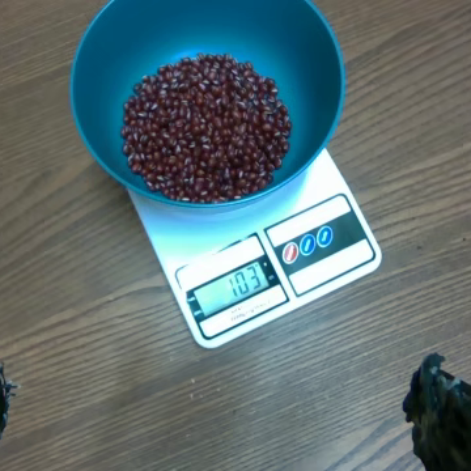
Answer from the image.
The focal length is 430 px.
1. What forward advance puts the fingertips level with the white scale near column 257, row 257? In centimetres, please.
20.5
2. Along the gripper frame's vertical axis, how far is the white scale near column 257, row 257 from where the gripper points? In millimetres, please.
80 down
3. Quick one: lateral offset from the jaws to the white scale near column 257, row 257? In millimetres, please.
32 to the right
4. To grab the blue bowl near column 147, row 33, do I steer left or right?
left
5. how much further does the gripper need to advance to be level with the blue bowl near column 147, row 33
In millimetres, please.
268
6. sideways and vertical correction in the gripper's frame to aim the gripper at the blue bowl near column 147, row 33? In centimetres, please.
4.8 to the left, 6.9 up
